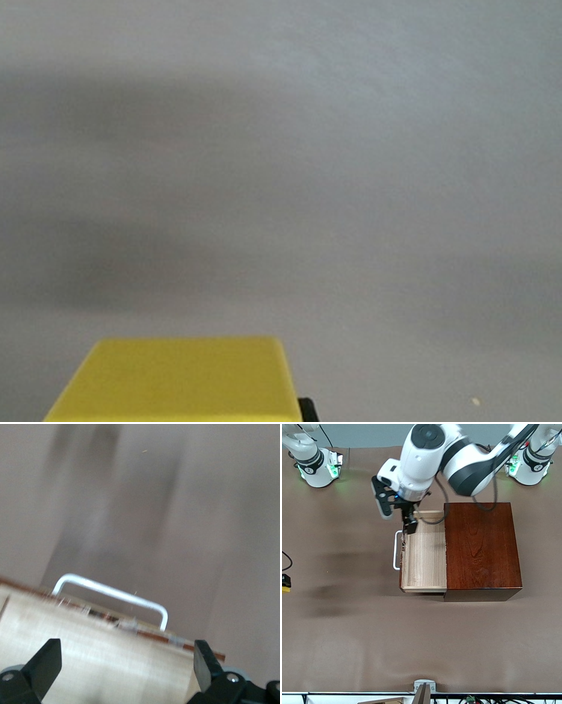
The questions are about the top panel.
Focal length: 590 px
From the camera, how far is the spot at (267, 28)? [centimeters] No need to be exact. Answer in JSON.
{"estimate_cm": 30}
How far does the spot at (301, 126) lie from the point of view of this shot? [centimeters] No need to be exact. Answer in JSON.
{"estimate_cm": 31}
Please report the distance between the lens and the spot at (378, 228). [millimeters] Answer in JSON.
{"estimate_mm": 326}
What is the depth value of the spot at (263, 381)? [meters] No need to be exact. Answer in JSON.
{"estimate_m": 0.13}
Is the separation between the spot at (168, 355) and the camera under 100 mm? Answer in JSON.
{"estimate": false}
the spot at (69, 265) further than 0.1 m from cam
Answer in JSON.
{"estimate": true}
